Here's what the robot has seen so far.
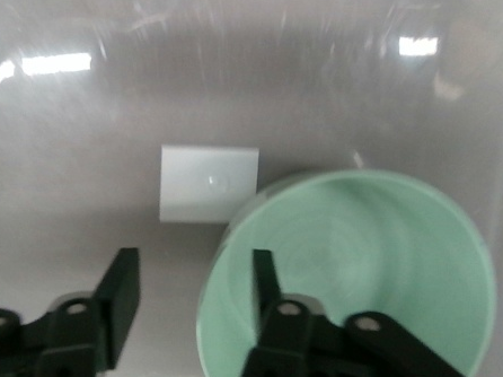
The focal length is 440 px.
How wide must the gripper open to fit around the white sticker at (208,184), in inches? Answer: 1.8 inches
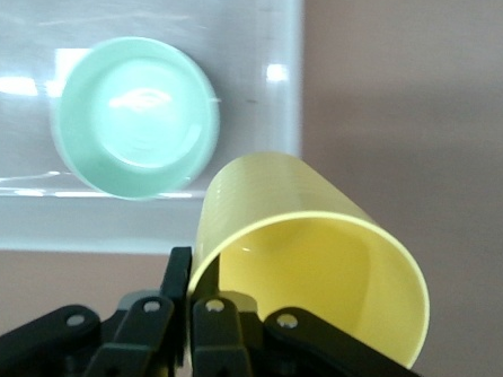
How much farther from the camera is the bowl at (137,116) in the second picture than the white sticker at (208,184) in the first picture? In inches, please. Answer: 6.1 inches
